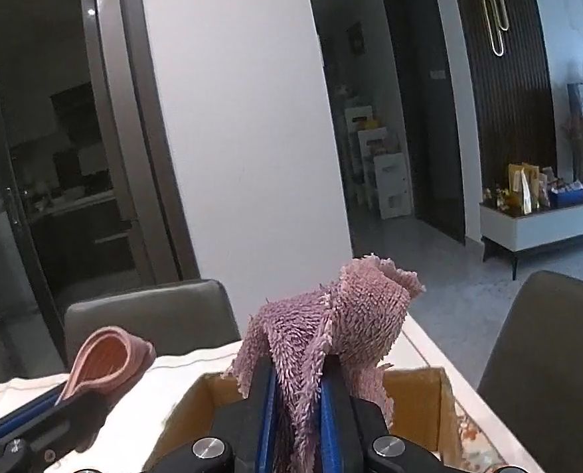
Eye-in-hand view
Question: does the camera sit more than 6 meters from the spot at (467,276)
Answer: No

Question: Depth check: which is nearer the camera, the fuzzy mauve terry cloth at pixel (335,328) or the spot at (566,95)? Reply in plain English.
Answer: Out of the fuzzy mauve terry cloth at pixel (335,328) and the spot at (566,95), closest to the camera is the fuzzy mauve terry cloth at pixel (335,328).

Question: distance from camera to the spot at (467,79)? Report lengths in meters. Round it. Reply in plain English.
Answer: The spot at (467,79) appears at a camera distance of 2.2 meters.

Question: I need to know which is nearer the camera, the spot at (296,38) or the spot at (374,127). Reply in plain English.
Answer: Between the spot at (374,127) and the spot at (296,38), the nearer to the camera turns out to be the spot at (296,38).

